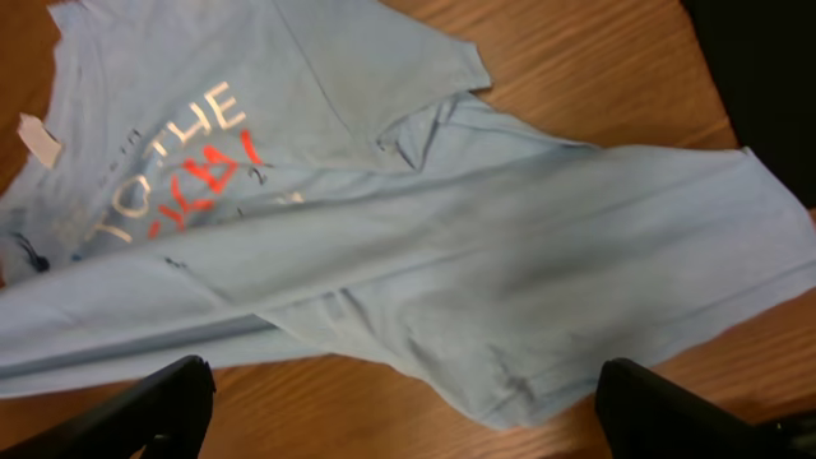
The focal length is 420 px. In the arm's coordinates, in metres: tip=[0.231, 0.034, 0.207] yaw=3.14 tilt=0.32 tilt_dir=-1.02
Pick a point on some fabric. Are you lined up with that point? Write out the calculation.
Fabric: pixel (486, 254)
Where the gripper would land: (456, 230)
Offset right in the image ≈ 0.022 m
Offset up in the image ≈ -0.017 m
Image right, in the arm's axes = (cos(yaw), sin(yaw)) = (cos(3.14), sin(3.14)) = (-1.000, 0.002)
Image up, in the arm's axes = (-sin(yaw), cos(yaw)) = (-0.002, -1.000)
Move = offset right · image right + offset up · image up = 0.022 · (-1.000, 0.002) + (-0.017) · (-0.002, -1.000) = (-0.022, 0.017) m
Target = tip + move = (0.231, 0.034) + (-0.022, 0.017) = (0.209, 0.051) m
Length of the move = √((-0.022)² + 0.017²) = 0.028 m
Lined up (within 0.02 m)? 0.028 ≥ 0.02, so no
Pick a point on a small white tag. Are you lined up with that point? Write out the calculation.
Small white tag: pixel (41, 144)
Where the gripper would land: (456, 230)
Offset right in the image ≈ -0.373 m
Offset up in the image ≈ 0.064 m
Image right, in the arm's axes = (cos(yaw), sin(yaw)) = (cos(3.14), sin(3.14)) = (-1.000, 0.002)
Image up, in the arm's axes = (-sin(yaw), cos(yaw)) = (-0.002, -1.000)
Move = offset right · image right + offset up · image up = -0.373 · (-1.000, 0.002) + 0.064 · (-0.002, -1.000) = (0.373, -0.065) m
Target = tip + move = (0.231, 0.034) + (0.373, -0.065) = (0.604, -0.031) m
Length of the move = √(0.373² + (-0.065)²) = 0.379 m
Lined up (within 0.02 m)? 0.379 ≥ 0.02, so no
